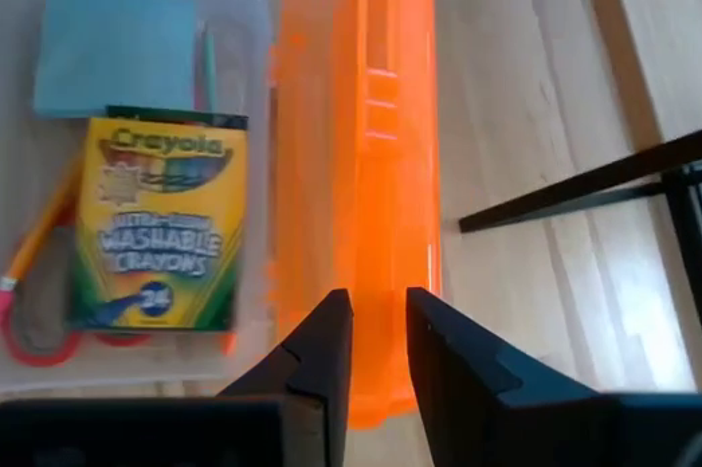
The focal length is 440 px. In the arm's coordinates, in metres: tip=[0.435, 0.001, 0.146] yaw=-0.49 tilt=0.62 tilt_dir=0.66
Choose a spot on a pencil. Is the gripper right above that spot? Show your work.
Pencil: at (26, 263)
Where the gripper would land: (382, 306)
Offset right in the picture ≈ -0.132 m
Offset up in the picture ≈ 0.025 m
Picture right, in the arm's axes = (cos(yaw), sin(yaw)) = (cos(-0.49), sin(-0.49)) = (0.882, -0.471)
Picture up, in the arm's axes = (-sin(yaw), cos(yaw)) = (0.471, 0.882)
Move = offset right × picture right + offset up × picture up = -0.132 × (0.882, -0.471) + 0.025 × (0.471, 0.882) = (-0.105, 0.084) m
Target = tip + move = (0.435, 0.001) + (-0.105, 0.084) = (0.330, 0.085) m
Length of the move = √((-0.105)² + 0.084²) = 0.134 m
Lined up (within 0.02 m)? 0.134 ≥ 0.02, so no
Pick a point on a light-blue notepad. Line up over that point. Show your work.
Light-blue notepad: at (120, 50)
Where the gripper would land: (382, 306)
Offset right in the picture ≈ -0.090 m
Offset up in the picture ≈ 0.123 m
Picture right, in the arm's axes = (cos(yaw), sin(yaw)) = (cos(-0.49), sin(-0.49)) = (0.882, -0.471)
Picture up, in the arm's axes = (-sin(yaw), cos(yaw)) = (0.471, 0.882)
Move = offset right × picture right + offset up × picture up = -0.090 × (0.882, -0.471) + 0.123 × (0.471, 0.882) = (-0.021, 0.151) m
Target = tip + move = (0.435, 0.001) + (-0.021, 0.151) = (0.414, 0.152) m
Length of the move = √((-0.021)² + 0.151²) = 0.152 m
Lined up to begin with (within 0.02 m)? 0.152 ≥ 0.02, so no
